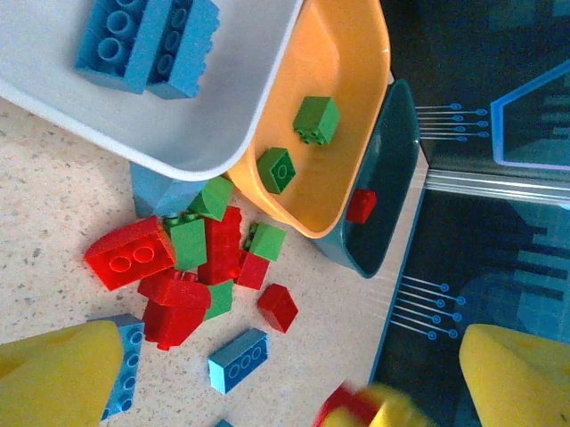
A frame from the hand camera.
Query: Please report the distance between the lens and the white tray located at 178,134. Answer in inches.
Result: Looks like 9.6 in.
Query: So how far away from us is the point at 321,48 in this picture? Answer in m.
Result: Maybe 0.383 m.
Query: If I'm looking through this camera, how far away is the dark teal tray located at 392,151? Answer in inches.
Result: Its depth is about 21.4 in.
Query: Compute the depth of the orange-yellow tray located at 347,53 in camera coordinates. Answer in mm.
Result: Maybe 400 mm.
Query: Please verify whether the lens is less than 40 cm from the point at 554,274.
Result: No
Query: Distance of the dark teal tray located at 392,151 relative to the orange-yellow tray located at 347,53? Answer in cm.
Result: Roughly 19.4 cm in a straight line.
